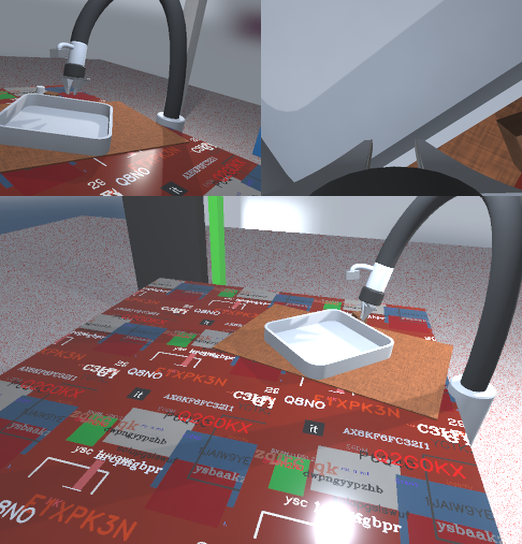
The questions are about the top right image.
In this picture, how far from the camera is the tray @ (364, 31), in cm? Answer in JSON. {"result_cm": 15.3}
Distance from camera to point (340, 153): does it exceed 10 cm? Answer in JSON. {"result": true}
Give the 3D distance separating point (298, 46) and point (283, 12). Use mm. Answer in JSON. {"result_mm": 29}
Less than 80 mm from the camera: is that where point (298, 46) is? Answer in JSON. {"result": false}
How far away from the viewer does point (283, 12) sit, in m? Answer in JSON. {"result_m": 0.161}
